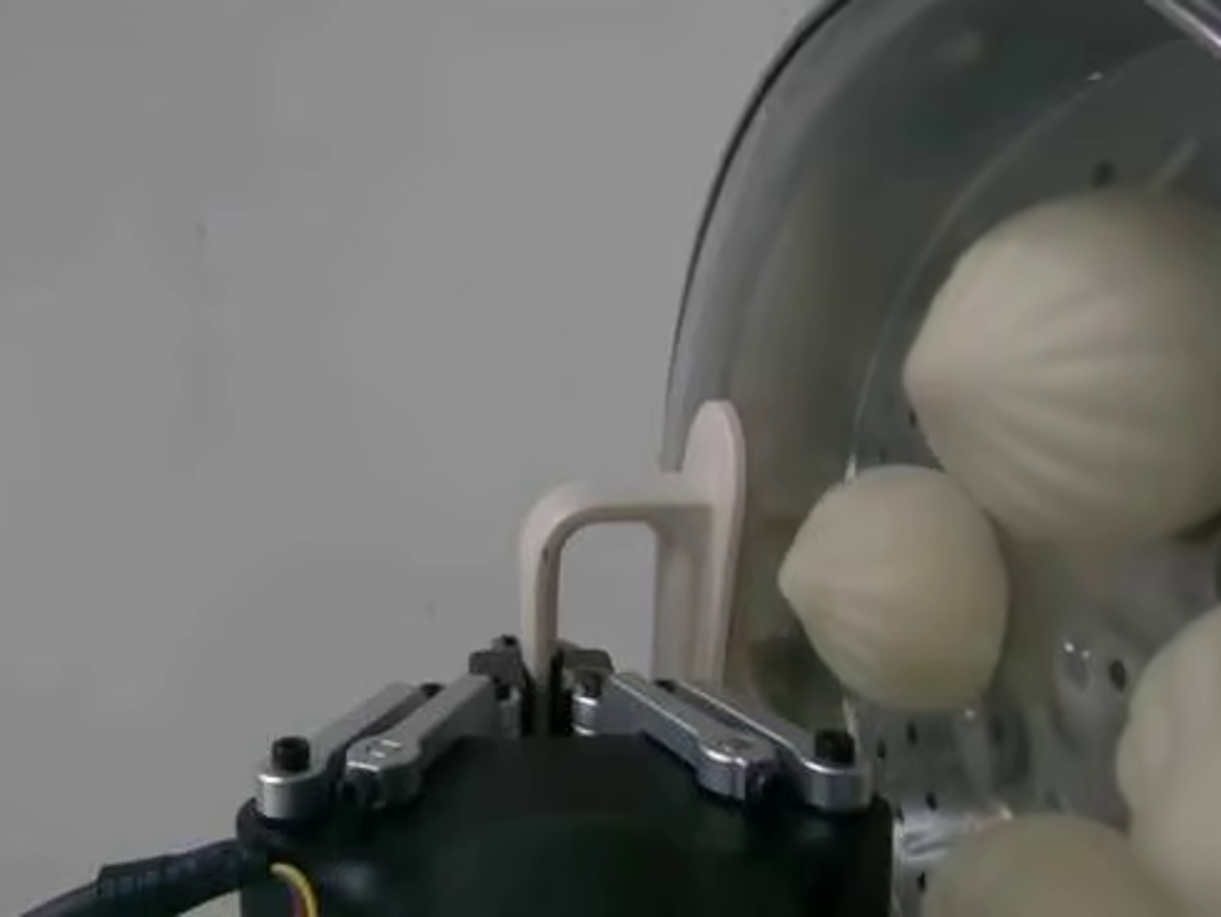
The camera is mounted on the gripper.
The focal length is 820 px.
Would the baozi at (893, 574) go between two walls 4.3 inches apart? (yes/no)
yes
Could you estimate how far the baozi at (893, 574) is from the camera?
9.3 inches
